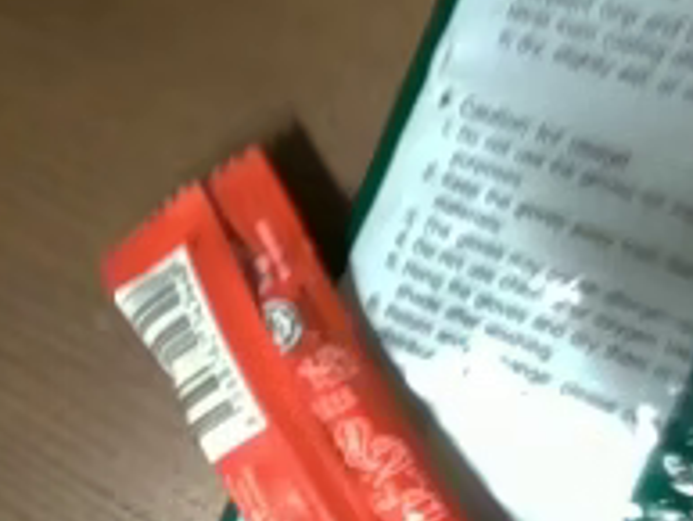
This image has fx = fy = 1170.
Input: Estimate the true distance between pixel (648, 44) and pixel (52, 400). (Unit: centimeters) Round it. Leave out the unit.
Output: 11
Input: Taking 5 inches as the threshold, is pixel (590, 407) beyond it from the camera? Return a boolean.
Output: True
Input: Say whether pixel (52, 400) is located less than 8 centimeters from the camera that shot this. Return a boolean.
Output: False
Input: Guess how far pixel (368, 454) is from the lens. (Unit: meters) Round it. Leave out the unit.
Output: 0.17
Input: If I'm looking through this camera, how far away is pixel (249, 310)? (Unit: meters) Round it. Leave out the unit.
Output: 0.17
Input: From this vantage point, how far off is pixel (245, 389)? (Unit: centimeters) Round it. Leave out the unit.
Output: 17
